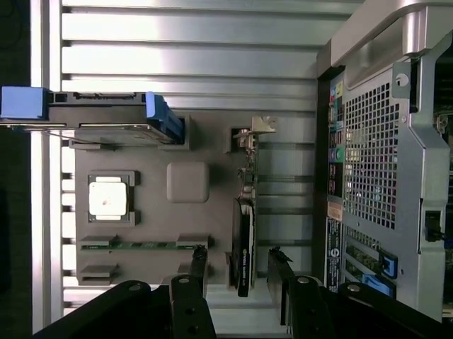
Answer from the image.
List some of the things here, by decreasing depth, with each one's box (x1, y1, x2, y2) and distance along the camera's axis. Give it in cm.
- green RAM stick: [81, 242, 197, 251], 31.9 cm
- black graphics card: [231, 198, 254, 297], 26.1 cm

